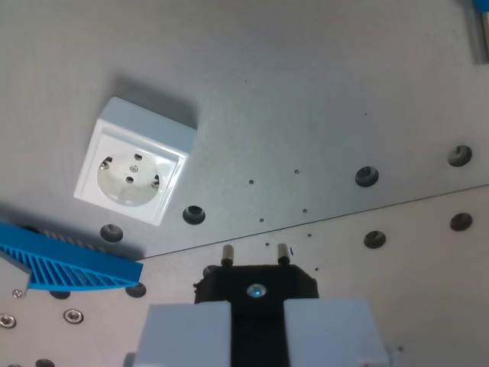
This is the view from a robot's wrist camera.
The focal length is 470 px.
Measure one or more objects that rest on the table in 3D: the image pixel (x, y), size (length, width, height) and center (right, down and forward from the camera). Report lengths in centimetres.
- white power socket: [136, 157], [5.9, 5.9, 5.0], [-7.3, -1.7, 32.3] cm

